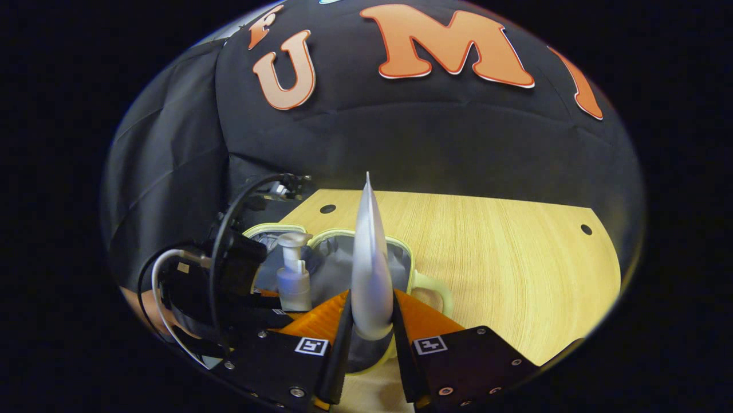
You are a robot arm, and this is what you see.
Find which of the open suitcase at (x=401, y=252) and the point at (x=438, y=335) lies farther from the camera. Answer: The open suitcase at (x=401, y=252).
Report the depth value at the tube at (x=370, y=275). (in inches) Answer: 4.1 in.
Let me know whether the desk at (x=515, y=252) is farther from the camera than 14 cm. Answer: Yes.
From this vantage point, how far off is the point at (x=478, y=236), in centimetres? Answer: 35.5 cm.
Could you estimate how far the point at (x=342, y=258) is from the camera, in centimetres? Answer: 35.6 cm.
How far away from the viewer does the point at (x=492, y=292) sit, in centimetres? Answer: 23.3 cm.
